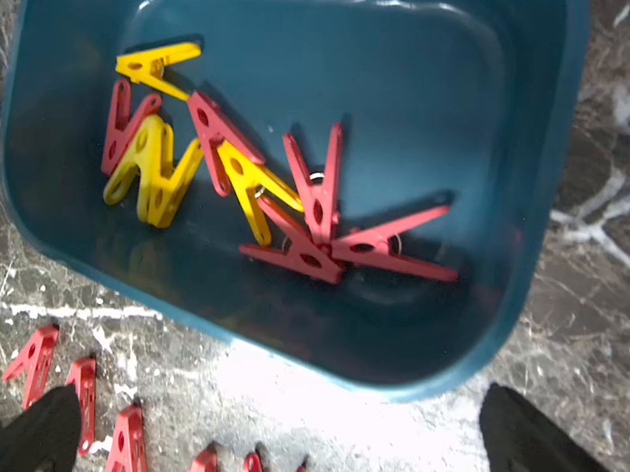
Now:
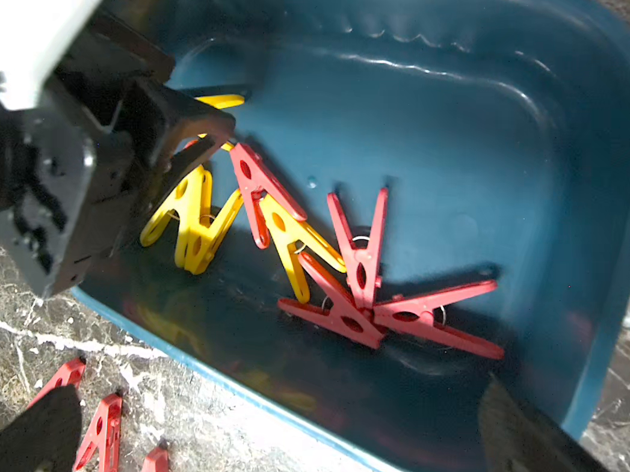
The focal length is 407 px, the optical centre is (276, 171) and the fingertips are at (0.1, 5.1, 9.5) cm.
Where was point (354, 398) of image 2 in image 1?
[320, 333]
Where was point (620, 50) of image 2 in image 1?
out of view
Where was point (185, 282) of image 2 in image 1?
[150, 235]
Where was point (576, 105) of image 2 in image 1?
[514, 17]
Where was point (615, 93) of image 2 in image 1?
out of view
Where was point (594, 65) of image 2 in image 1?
out of view
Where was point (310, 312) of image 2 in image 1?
[270, 254]
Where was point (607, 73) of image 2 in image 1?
out of view
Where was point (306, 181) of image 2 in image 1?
[264, 127]
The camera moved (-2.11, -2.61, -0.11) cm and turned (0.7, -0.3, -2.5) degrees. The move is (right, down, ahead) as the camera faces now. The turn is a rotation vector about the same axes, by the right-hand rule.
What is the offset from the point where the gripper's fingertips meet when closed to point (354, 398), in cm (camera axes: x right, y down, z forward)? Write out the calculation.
Match in image 1: (320, 333)
Lens distortion: small
Corrected for the turn = (320, 333) rotated by (-0.7, 0.3, 2.5) degrees = (315, 341)
Parallax in y = 341 − 398 = -57 px
Pixels from centre = 341 − 171 = 170 px
Depth = (focal length × move down − pixels from centre × move ahead) ÷ parallax = (407 × (-2.61) − 170 × (-0.11)) ÷ (-57) = (-1062.27 − (-18.7)) ÷ (-57) = -1043.57 ÷ (-57) = 18.3 cm
Right of the camera ≈ 3.5 cm
Down from the camera ≈ 9.6 cm
From the fingertips = (right, down, depth) − fingertips = (3.5, 9.6, 18.3) − (0.1, 5.1, 9.5) = (3.4, 4.5, 8.8) cm
Is that point where the fingertips would close? no
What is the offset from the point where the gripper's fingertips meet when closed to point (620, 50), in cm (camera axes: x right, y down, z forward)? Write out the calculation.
Match in image 1: out of view, so can't triangulate
Depth ≈ 12.0 cm
Right of the camera ≈ 10.2 cm
Down from the camera ≈ -3.4 cm
From the fingertips = (right, down, depth) − fingertips = (10.2, -3.4, 12.0) − (0.1, 5.1, 9.5) = (10.1, -8.5, 2.5) cm
Is that point where the fingertips would close? no
